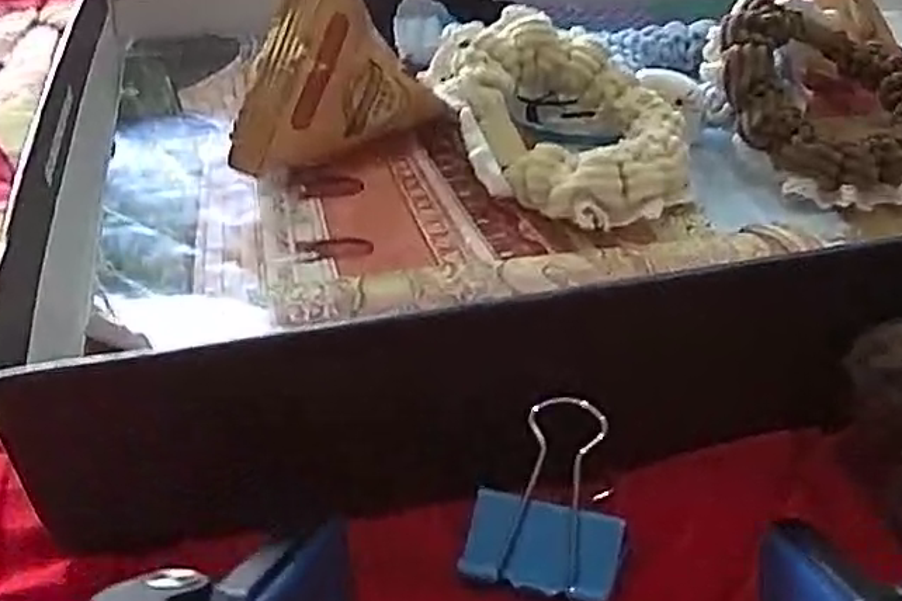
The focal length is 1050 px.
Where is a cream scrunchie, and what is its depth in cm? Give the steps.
Location: (507, 61)
Endpoints: (431, 60), (690, 190)
Apparent span = sqrt((690 - 431)^2 + (190 - 60)^2) = 290 px
Real span ≈ 7.4 cm
Depth = focal length * real span / apparent span = 1050 * 7.4 / 290 = 26.8 cm
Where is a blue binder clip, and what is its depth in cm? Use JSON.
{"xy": [523, 542], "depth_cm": 16.9}
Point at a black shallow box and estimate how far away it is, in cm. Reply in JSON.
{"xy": [367, 416], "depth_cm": 16.6}
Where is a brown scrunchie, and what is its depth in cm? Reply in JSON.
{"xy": [898, 149], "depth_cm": 25.8}
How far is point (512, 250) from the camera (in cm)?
23.9
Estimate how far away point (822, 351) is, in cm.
18.8
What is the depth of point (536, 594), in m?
0.166
